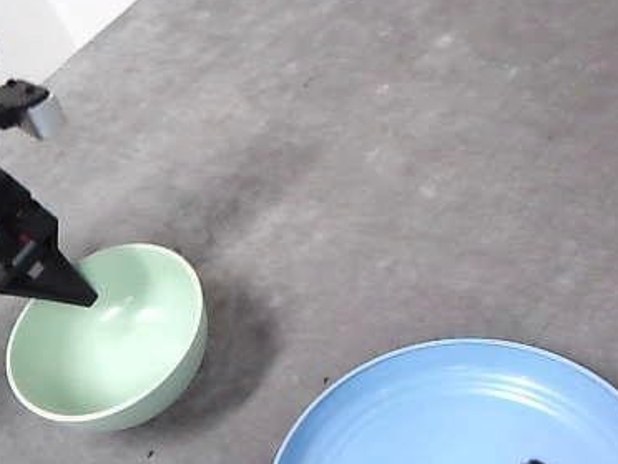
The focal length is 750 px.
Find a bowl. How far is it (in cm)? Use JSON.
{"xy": [102, 366], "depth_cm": 53.1}
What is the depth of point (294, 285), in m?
0.53
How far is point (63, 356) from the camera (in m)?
0.53
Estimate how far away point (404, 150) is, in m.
0.58
